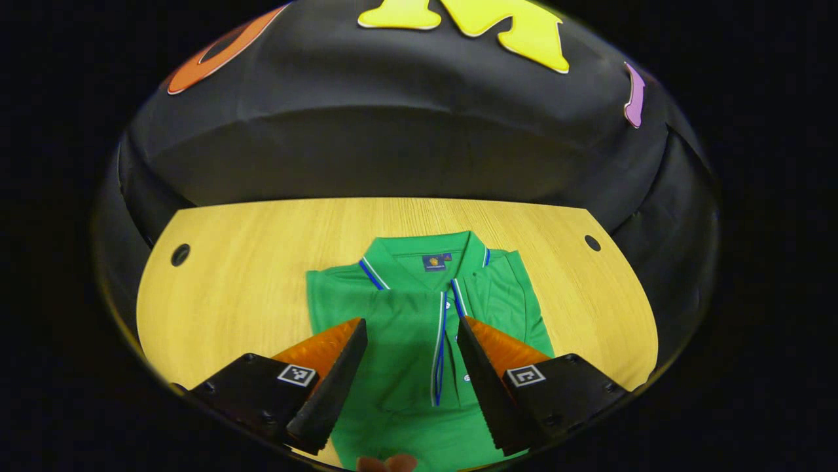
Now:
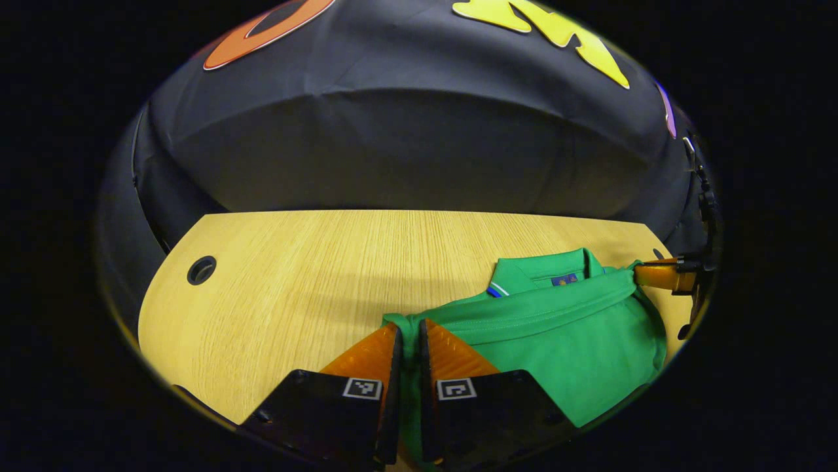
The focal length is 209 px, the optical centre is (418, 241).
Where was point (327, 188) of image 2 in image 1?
[265, 186]
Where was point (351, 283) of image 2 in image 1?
[274, 256]
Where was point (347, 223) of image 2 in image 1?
[278, 212]
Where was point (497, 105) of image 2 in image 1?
[384, 110]
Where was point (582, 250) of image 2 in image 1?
[468, 232]
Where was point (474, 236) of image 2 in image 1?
[367, 219]
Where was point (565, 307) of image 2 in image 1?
[424, 279]
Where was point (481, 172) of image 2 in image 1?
[377, 166]
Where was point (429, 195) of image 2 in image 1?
[337, 186]
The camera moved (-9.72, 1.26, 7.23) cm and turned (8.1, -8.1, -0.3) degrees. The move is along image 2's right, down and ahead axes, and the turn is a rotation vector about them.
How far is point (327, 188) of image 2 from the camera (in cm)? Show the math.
Same point in image 1: (265, 186)
Lens distortion: too large to triangulate
Depth ≈ 24.2 cm
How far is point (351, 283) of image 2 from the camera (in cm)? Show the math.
Same point in image 1: (274, 256)
Lens distortion: too large to triangulate
Depth ≈ 17.6 cm
